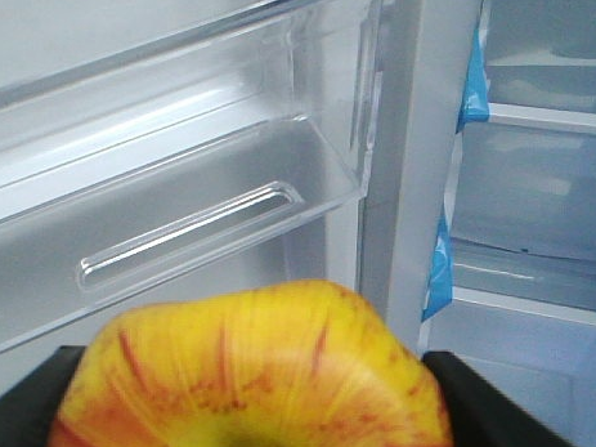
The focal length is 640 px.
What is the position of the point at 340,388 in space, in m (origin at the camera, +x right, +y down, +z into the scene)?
(0.006, 0.023, 0.089)

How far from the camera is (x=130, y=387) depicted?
0.293 ft

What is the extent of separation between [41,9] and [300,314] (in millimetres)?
237

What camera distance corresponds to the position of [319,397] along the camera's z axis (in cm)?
8.6

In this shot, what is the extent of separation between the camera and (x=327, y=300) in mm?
99

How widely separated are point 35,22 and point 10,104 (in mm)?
79

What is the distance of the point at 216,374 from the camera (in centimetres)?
8.7

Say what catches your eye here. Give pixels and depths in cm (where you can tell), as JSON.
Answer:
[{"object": "apple", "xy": [260, 372], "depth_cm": 8.7}, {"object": "door bin", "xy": [170, 205]}]

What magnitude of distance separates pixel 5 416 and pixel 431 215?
344mm

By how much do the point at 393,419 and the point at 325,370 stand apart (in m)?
0.01

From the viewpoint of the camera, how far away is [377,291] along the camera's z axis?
431 millimetres

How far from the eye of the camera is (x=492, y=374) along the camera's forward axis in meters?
1.10

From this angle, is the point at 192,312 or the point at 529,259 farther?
the point at 529,259

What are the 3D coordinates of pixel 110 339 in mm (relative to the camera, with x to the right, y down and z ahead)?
(-29, 18, 97)

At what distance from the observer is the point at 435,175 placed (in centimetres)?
37.9

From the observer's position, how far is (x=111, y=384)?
0.297 feet

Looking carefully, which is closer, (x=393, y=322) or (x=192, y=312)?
(x=192, y=312)

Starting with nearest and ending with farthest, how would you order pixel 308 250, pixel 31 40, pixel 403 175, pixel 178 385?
pixel 178 385 < pixel 31 40 < pixel 403 175 < pixel 308 250
